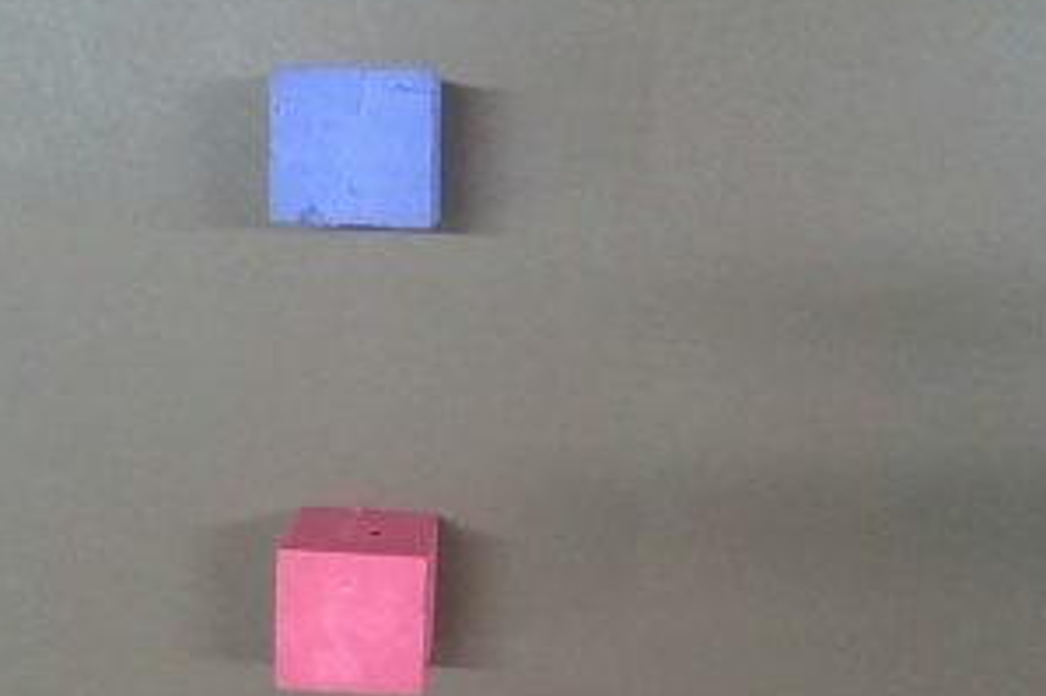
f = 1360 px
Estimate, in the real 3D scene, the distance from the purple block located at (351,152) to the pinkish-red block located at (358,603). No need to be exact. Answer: I'd say 7 inches.
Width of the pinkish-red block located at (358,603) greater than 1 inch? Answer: yes
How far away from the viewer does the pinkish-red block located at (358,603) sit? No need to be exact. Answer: 21 inches or so.
